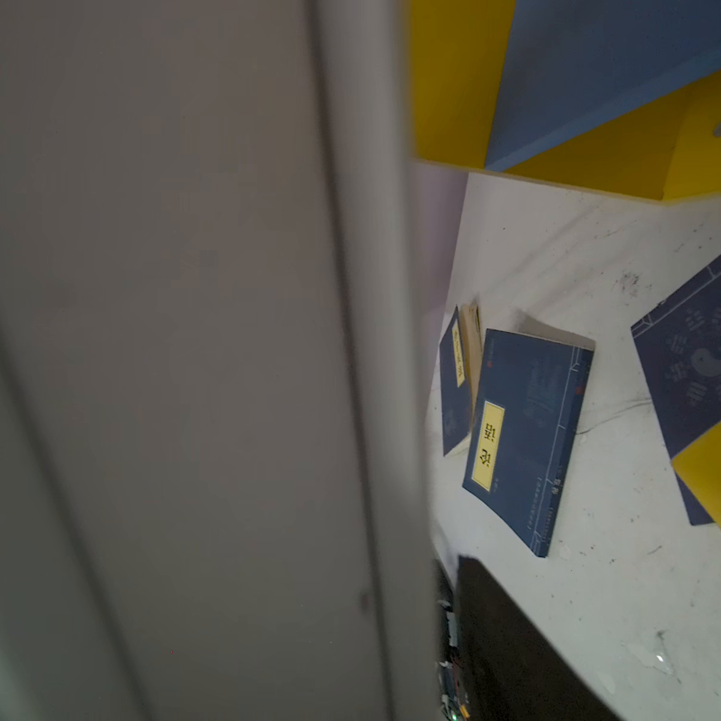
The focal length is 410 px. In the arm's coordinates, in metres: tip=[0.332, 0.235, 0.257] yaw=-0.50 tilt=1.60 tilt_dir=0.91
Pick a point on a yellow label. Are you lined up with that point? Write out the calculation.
Yellow label: at (488, 429)
Spot straight below the gripper: right of the picture
Offset right in the picture ≈ -0.115 m
Offset up in the picture ≈ 0.345 m
Picture right, in the arm's axes = (cos(yaw), sin(yaw)) = (cos(-0.50), sin(-0.50)) = (0.878, -0.479)
Picture up, in the arm's axes = (-sin(yaw), cos(yaw)) = (0.479, 0.878)
Move = offset right · picture right + offset up · picture up = -0.115 · (0.878, -0.479) + 0.345 · (0.479, 0.878) = (0.064, 0.358) m
New position = tip + move = (0.332, 0.235) + (0.064, 0.358) = (0.396, 0.593) m
Distance to move = √(0.064² + 0.358²) = 0.364 m
Lined up (within 0.02 m)? 0.364 ≥ 0.02, so no
